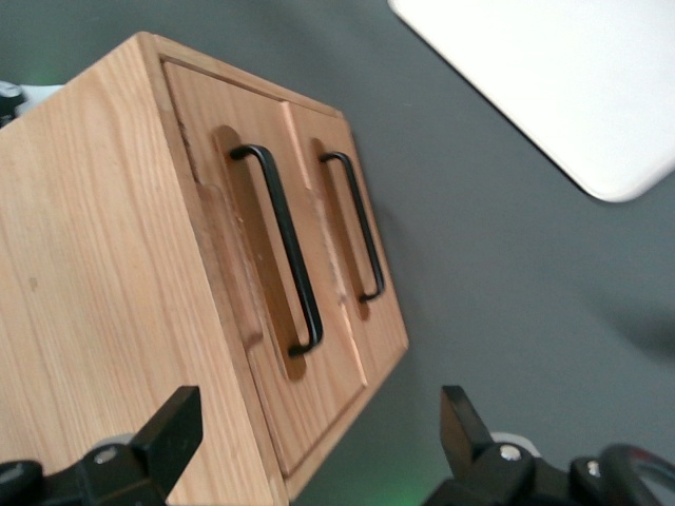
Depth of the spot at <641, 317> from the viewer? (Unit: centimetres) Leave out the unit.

44.6

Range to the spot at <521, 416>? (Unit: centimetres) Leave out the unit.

51.9

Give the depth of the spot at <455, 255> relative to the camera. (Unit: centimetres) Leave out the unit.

52.3

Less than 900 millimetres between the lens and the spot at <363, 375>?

Yes

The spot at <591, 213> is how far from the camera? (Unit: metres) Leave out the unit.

0.450

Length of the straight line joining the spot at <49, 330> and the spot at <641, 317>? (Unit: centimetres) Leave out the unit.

58.4

